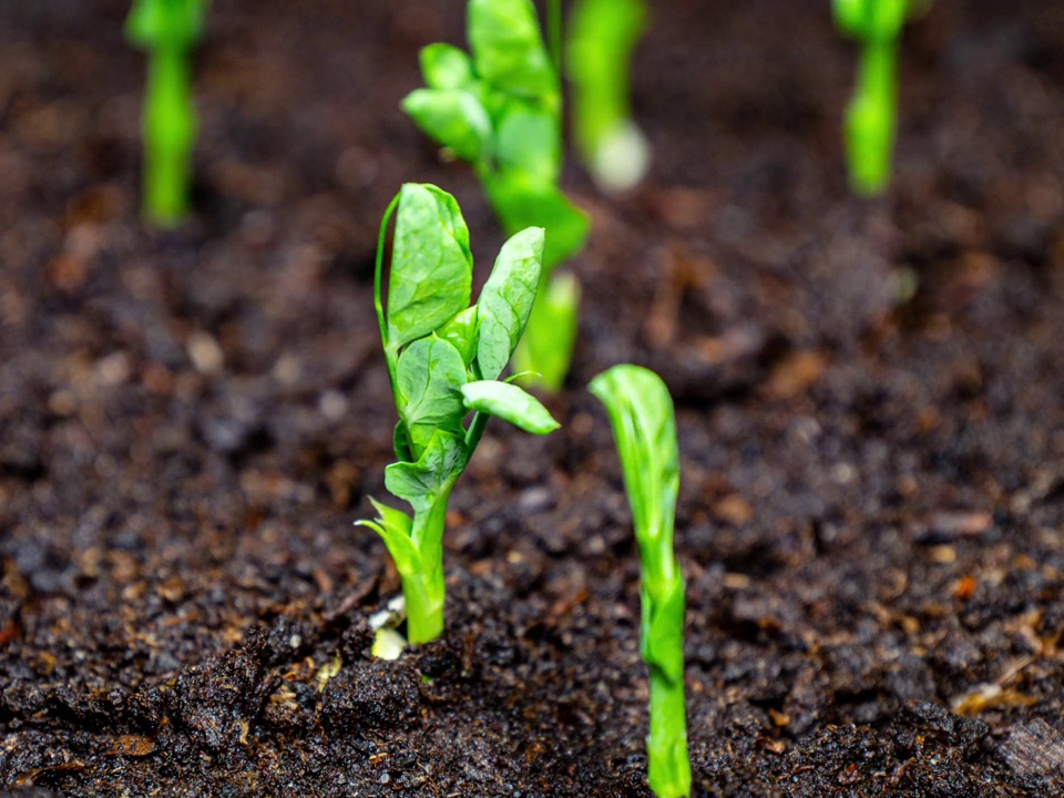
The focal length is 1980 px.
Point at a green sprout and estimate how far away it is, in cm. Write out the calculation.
Location: (443, 375)
Endpoints: (418, 640), (457, 205)
Apparent span = √((457 − 418)² + (640 − 205)²) = 437 px
Physical span ≈ 4.6 cm
Depth = focal length × physical span ÷ apparent span = 1980 × 4.6 ÷ 437 = 20.8 cm
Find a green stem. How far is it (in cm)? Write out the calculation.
Location: (169, 136)
Endpoints: (165, 226), (170, 47)
Apparent span = √((170 − 165)² + (226 − 47)²) = 179 px
Physical span ≈ 2.8 cm
Depth = focal length × physical span ÷ apparent span = 1980 × 2.8 ÷ 179 = 31.0 cm
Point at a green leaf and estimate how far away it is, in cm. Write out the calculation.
Location: (644, 450)
Endpoints: (628, 364), (662, 559)
Apparent span = √((662 − 628)² + (559 − 364)²) = 198 px
Physical span ≈ 2.0 cm
Depth = focal length × physical span ÷ apparent span = 1980 × 2.0 ÷ 198 = 20.0 cm
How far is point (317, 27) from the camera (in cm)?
37.4
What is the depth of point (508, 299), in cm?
20.7
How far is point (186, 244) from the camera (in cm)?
31.4
